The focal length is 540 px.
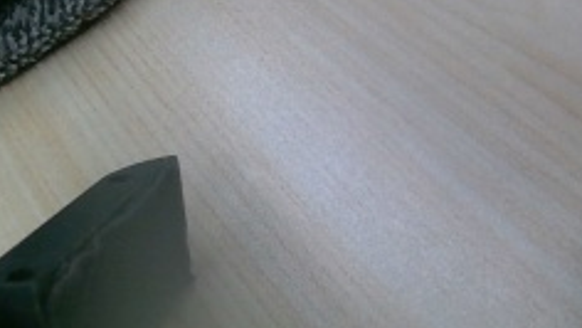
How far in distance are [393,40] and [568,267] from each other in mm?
62

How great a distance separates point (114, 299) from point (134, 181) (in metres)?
0.018

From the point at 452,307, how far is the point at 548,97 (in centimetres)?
5.1

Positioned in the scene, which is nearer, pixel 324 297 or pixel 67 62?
pixel 324 297

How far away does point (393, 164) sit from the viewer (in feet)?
0.354

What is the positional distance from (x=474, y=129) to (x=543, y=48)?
0.091 feet

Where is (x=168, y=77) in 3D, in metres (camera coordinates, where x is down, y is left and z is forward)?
(-0.020, 0.027, 0.126)

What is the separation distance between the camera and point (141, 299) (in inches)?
3.11

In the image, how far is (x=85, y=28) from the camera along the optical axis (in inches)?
5.35

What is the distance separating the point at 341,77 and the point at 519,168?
0.043m

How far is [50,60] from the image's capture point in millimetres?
133

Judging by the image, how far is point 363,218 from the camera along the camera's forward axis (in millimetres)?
104

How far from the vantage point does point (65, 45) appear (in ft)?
0.440

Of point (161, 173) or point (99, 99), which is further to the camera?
point (99, 99)

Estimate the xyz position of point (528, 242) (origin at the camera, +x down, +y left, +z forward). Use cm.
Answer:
(1.5, -4.5, 9.6)

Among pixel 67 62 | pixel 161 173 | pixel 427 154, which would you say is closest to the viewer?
pixel 161 173

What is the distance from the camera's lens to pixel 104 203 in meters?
0.076

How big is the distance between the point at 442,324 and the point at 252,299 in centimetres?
3.5

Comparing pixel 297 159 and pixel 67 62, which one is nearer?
pixel 297 159

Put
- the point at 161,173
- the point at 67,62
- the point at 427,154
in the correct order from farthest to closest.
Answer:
1. the point at 67,62
2. the point at 427,154
3. the point at 161,173

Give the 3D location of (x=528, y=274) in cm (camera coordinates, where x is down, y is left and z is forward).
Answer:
(2.1, -4.4, 9.4)

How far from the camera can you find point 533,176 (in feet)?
0.334

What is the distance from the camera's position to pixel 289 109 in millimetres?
117
